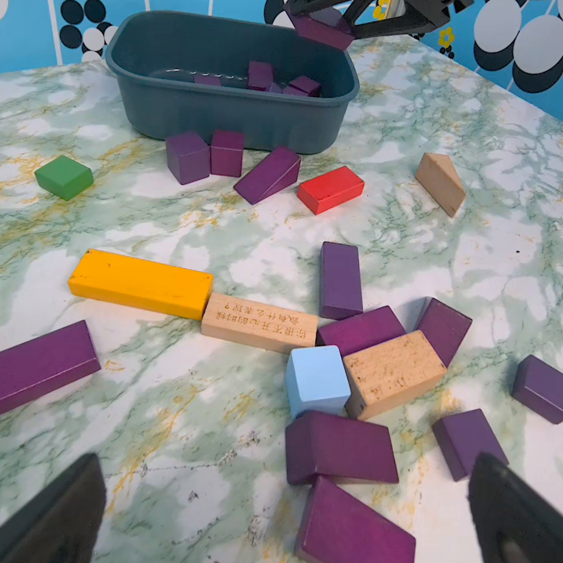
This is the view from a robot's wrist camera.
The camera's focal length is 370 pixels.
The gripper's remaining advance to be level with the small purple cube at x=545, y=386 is 12 cm.
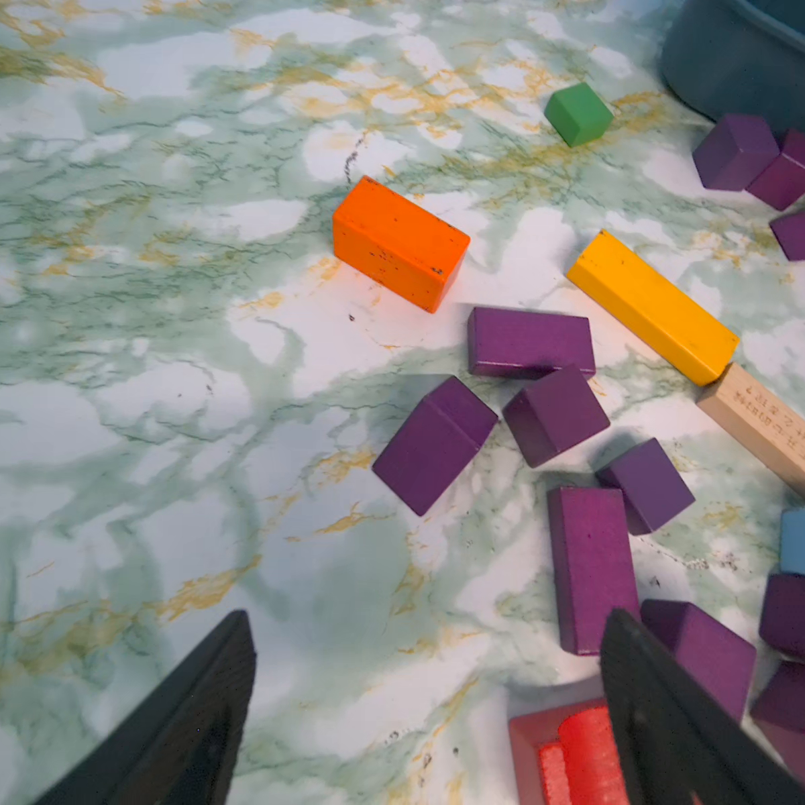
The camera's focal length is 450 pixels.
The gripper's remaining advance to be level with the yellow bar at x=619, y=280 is 17 cm.
